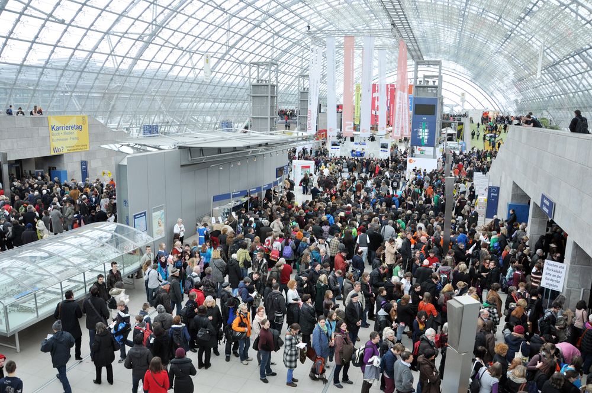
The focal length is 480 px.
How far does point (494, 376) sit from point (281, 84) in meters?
60.6

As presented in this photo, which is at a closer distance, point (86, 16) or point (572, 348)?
point (572, 348)

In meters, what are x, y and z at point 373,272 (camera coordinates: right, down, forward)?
(1.70, 1.67, 10.57)

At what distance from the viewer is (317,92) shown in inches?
1272

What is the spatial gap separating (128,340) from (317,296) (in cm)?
370

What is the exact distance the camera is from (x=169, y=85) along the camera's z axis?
42.3 meters

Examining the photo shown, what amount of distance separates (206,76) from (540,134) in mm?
16515

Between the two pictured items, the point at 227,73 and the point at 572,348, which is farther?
the point at 227,73

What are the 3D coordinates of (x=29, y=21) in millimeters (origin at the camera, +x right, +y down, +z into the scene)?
(-13792, -9097, 24938)

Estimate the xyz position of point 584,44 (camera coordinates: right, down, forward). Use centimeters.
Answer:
(1936, -1025, 3234)

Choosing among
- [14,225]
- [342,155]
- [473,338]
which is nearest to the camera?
[473,338]

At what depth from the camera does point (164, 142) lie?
17.6 meters

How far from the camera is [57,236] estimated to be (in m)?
11.9

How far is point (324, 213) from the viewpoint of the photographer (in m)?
17.4

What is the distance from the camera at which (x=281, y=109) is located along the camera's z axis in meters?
64.1

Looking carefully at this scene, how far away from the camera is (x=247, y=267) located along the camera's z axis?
1173 centimetres

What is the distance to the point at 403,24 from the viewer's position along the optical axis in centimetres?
3653

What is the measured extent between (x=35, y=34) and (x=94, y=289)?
2288cm

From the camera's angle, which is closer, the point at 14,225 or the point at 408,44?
the point at 14,225

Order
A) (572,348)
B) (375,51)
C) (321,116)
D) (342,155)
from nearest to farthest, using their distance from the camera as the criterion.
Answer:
(572,348), (342,155), (321,116), (375,51)

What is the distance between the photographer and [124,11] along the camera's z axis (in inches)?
1141

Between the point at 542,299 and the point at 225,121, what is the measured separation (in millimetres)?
47965

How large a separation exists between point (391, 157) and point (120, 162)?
28982 millimetres
